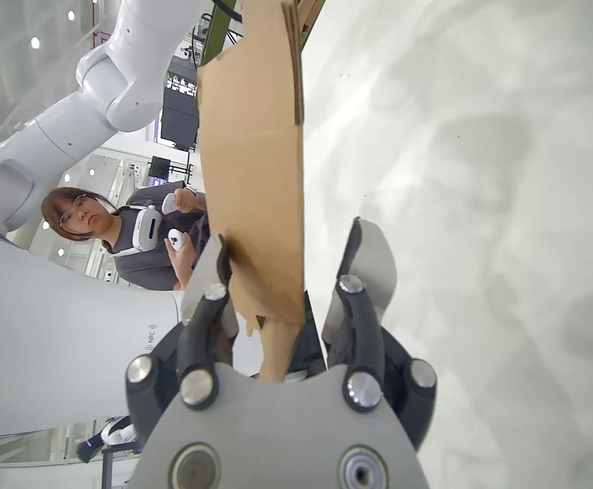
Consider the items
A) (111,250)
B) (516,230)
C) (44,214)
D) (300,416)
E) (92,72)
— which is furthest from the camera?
(111,250)

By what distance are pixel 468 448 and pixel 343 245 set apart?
0.242 m

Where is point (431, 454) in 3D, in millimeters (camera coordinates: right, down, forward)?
(135, 211, 180)

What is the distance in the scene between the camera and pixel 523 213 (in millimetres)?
147

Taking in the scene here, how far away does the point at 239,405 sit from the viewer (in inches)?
2.12

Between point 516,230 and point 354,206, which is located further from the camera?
point 354,206

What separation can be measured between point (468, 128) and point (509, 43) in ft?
0.241

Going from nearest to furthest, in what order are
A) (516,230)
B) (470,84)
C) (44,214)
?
(516,230), (470,84), (44,214)

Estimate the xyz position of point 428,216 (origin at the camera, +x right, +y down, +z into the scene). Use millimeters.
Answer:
(140, -15, 213)

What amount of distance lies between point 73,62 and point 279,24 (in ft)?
24.568

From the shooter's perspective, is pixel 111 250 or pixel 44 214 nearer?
pixel 44 214

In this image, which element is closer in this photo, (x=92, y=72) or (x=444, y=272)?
(x=444, y=272)

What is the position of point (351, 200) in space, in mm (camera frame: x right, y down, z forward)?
(90, -44, 314)

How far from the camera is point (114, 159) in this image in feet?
16.395

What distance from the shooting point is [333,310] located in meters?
0.083

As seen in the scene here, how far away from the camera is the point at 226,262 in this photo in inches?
4.40

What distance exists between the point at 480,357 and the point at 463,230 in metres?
0.105

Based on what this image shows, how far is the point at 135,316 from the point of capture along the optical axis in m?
0.342

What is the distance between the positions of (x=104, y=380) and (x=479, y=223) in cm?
48.2

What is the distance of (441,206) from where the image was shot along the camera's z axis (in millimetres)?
202

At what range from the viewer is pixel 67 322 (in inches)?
10.83

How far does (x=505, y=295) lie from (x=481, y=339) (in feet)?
0.135

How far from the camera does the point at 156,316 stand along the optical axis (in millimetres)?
362
